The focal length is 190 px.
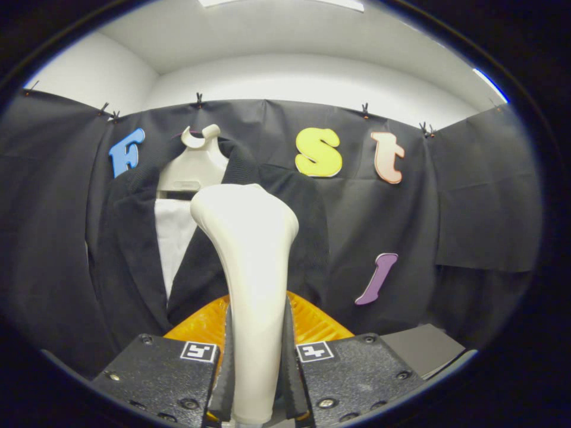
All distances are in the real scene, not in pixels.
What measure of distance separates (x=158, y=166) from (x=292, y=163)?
0.535 metres

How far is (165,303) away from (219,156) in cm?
27.2

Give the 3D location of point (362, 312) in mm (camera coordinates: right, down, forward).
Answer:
(393, 539, 757)

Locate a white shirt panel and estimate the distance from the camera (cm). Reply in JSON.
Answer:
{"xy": [173, 235], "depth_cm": 23.1}

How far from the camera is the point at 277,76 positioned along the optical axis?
2.492ft

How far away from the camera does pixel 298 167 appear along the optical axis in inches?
27.98

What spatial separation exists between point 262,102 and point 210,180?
700 mm

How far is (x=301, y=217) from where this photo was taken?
0.264 m

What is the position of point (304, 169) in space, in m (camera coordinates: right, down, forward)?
(0.074, -0.192, 0.712)

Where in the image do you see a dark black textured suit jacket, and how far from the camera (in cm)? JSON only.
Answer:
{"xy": [131, 249], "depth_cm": 20.8}

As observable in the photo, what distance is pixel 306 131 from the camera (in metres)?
0.717

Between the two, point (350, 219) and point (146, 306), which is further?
point (350, 219)

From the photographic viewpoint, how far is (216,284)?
21.4cm

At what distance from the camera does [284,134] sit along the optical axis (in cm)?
71.7

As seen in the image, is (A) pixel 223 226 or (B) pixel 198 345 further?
(A) pixel 223 226

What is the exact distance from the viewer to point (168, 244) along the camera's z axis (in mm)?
229

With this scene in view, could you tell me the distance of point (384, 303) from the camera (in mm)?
747

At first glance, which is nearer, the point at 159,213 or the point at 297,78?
the point at 159,213

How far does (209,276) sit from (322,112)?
0.843 m

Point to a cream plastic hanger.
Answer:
(194,163)
